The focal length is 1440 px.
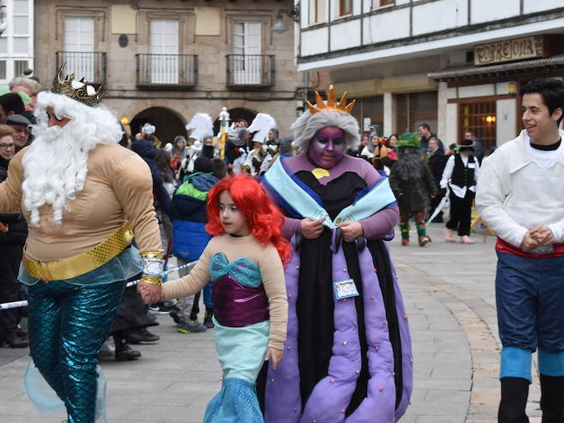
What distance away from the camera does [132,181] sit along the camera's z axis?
6.68 metres

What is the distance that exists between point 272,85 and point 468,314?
134 ft

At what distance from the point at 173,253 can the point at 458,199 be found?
1199 centimetres

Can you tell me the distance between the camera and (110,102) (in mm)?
52817

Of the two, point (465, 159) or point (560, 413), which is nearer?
point (560, 413)

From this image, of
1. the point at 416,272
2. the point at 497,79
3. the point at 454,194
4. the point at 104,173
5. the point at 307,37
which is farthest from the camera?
the point at 307,37

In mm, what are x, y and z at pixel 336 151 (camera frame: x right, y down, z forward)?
(272, -300, 7229)

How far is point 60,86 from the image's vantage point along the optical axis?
7.21 m

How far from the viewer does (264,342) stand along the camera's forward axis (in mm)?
6716

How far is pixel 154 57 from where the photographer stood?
172 feet

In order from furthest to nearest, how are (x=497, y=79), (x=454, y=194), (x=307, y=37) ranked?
(x=307, y=37) → (x=497, y=79) → (x=454, y=194)

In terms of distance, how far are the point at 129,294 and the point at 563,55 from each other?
22.9 m

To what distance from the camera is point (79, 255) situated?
6.67 metres

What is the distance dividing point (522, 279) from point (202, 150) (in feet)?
23.7

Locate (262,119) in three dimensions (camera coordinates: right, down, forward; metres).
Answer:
(-0.26, -1.27, 19.99)

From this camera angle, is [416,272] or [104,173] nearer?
[104,173]

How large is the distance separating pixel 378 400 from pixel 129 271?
1.35 meters

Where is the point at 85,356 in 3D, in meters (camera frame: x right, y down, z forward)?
(-0.92, 0.68, 6.70)

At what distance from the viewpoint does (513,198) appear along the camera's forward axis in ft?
23.0

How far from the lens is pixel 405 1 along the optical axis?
37461mm

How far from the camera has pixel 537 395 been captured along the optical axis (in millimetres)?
8802

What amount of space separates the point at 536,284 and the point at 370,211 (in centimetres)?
88
